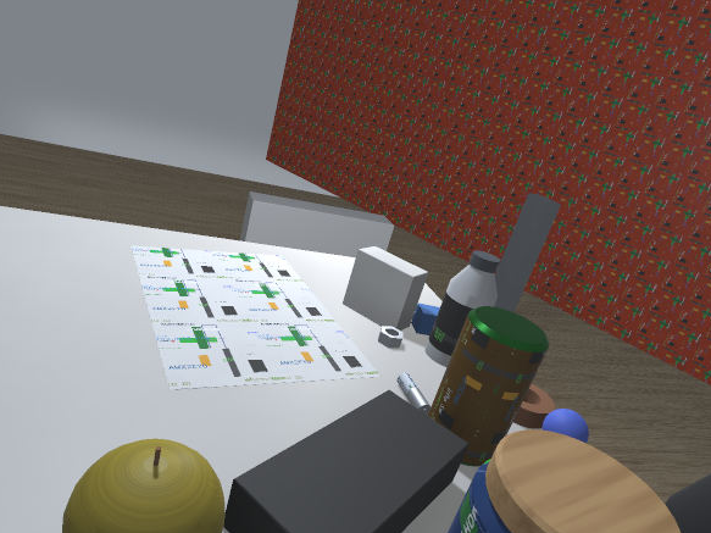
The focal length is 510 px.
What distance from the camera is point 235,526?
302 mm

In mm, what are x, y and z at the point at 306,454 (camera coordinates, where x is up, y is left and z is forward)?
(-123, 32, 333)

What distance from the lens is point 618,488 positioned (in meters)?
0.211

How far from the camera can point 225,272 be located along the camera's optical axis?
2.122 ft

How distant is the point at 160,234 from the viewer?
70.3cm

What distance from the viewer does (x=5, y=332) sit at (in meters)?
0.421

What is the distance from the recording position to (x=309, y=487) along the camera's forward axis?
308 mm

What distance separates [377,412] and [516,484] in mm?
208

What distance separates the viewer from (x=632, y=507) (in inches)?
7.96

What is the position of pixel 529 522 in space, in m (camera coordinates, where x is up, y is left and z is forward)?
(-0.091, -0.062, 0.184)

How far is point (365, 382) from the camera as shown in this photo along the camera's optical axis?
0.504 m

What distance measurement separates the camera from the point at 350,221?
224.2 centimetres

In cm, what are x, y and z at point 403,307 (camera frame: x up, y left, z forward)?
(-4.9, -5.5, 60.6)
